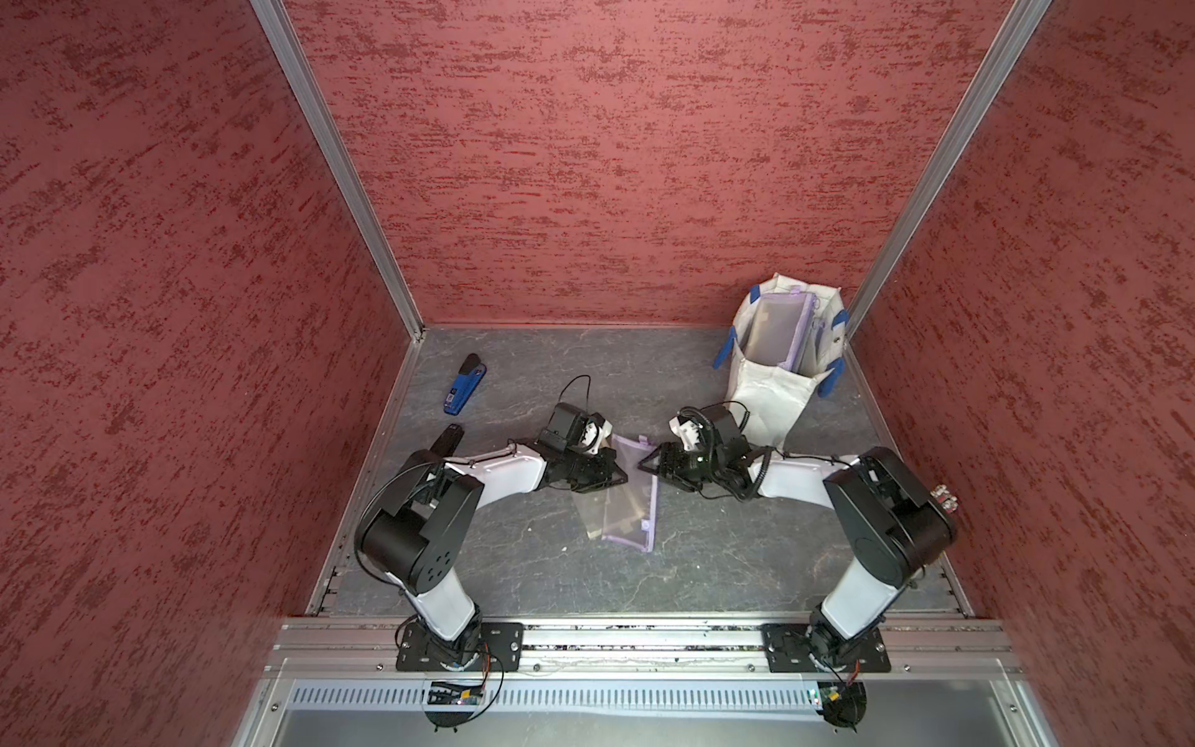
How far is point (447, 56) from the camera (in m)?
0.766
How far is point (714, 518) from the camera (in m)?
0.904
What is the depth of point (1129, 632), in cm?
58.8
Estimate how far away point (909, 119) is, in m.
0.852
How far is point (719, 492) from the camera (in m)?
0.938
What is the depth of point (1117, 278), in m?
0.601
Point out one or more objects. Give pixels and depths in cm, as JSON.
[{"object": "aluminium front rail", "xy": [920, 647], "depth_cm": 76.9}, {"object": "blue black stapler", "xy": [472, 370], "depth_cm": 111.9}]
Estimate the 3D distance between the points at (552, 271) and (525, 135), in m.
0.326
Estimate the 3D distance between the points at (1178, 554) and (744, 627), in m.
0.560
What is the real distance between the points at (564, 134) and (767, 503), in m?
0.834
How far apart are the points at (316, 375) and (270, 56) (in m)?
0.539
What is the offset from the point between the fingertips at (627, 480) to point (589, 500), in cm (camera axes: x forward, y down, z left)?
2.8, 4.8, 7.6
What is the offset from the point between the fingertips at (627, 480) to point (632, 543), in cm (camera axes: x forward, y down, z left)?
-4.4, 10.7, -0.8
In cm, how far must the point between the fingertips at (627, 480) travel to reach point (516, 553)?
24.9
